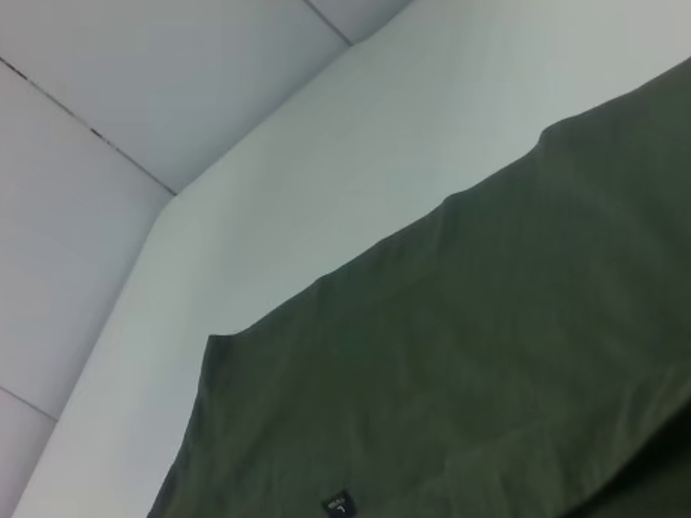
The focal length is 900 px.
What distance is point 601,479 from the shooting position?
0.359 metres

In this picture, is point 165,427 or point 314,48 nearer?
point 165,427

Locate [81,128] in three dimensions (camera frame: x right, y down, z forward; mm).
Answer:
(-347, -172, 1209)

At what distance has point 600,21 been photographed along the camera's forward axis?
2.014 ft

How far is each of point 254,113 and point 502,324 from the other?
0.736 meters

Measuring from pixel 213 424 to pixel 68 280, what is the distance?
0.511 metres

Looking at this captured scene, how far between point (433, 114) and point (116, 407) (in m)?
0.440

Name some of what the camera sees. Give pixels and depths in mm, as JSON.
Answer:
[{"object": "panelled grey wall", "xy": [35, 98], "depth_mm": 1174}, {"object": "shirt", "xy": [535, 378], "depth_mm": 433}]

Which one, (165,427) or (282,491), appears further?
(165,427)

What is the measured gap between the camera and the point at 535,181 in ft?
1.784

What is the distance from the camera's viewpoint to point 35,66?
1.153 meters

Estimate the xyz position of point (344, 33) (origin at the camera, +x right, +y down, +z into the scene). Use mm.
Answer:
(-2, -257, 1048)

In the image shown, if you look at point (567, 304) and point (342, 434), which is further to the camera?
point (342, 434)

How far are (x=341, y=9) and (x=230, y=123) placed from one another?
229 mm

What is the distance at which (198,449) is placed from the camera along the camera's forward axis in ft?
2.230

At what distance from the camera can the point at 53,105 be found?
1189mm

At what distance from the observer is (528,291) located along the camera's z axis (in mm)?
481

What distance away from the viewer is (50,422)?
1046 mm
